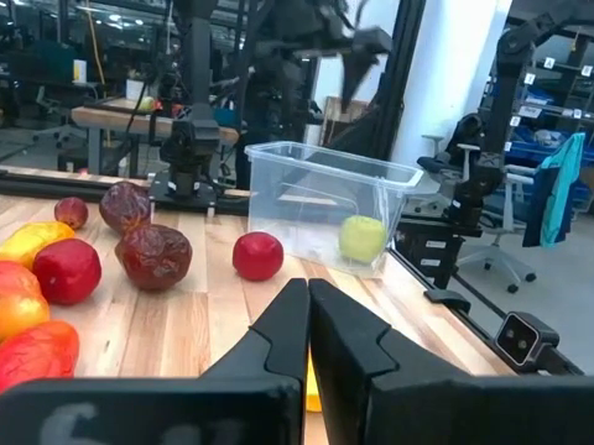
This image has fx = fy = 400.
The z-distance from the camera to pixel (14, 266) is 0.355 meters.
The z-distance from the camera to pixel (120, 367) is 0.332 meters.
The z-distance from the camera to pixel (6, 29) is 3.804 meters.
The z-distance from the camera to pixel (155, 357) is 0.352 meters.
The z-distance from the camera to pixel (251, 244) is 0.516 meters.
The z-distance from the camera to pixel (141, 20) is 3.960 meters.
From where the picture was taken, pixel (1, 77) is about 3.791 meters away.
